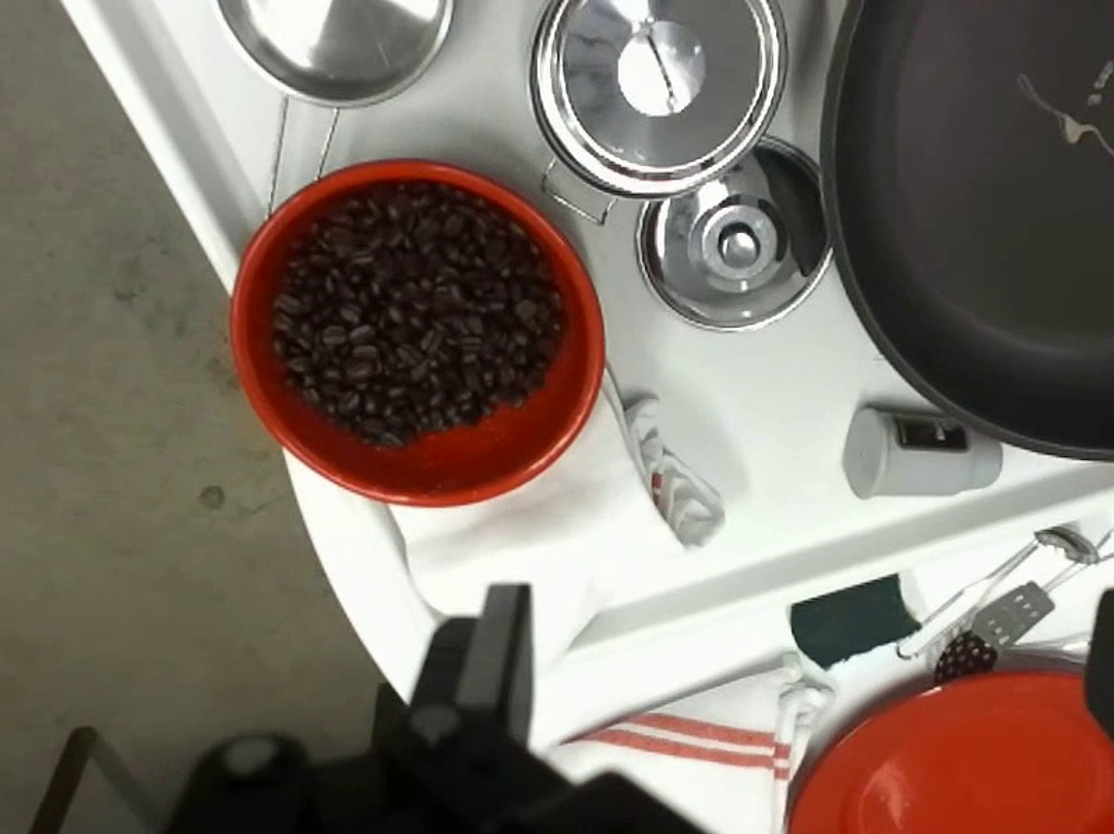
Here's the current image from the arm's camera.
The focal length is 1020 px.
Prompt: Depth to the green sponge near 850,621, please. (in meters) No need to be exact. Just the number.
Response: 0.57

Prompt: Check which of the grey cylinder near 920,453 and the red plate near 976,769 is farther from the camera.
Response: red plate

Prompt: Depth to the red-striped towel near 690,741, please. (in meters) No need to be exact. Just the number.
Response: 0.61

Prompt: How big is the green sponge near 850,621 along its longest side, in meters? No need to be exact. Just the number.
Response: 0.06

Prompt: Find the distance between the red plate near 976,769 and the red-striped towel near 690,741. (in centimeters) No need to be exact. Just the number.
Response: 18

